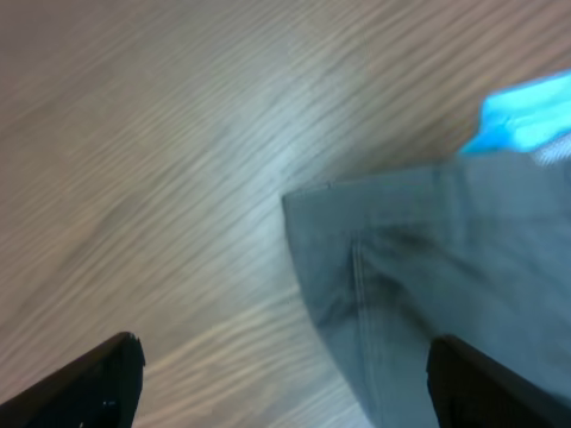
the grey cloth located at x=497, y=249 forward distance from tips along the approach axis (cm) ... 15.6
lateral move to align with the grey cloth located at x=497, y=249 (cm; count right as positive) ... +14.4
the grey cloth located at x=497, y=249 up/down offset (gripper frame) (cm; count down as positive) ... +6.0
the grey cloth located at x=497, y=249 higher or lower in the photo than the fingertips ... higher
